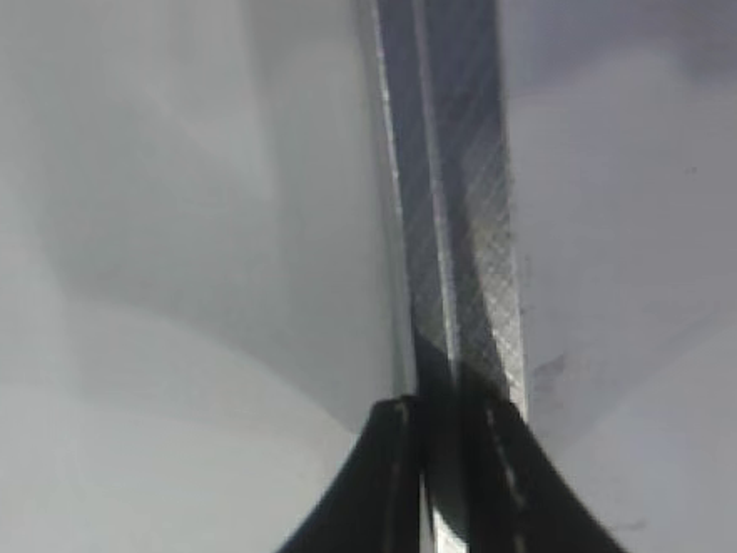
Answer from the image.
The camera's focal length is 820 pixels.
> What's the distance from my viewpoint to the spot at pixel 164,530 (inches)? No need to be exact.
5 inches
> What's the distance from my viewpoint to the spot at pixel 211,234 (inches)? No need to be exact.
5 inches
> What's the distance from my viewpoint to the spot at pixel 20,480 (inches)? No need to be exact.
5 inches
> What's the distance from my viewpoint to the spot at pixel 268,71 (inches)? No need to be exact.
4 inches
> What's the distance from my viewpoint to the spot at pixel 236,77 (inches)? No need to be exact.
4 inches
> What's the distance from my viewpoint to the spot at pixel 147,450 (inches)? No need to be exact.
5 inches
